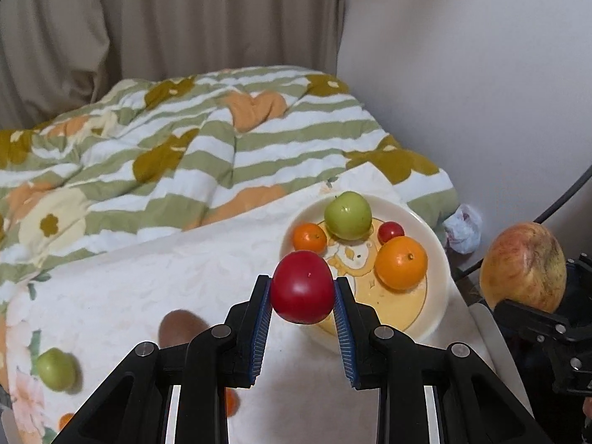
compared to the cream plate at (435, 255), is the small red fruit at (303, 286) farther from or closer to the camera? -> Closer.
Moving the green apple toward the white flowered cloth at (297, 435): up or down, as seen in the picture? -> Down.
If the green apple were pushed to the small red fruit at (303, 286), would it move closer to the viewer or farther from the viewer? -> Closer.
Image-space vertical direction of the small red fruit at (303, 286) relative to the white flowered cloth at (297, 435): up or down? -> Up.
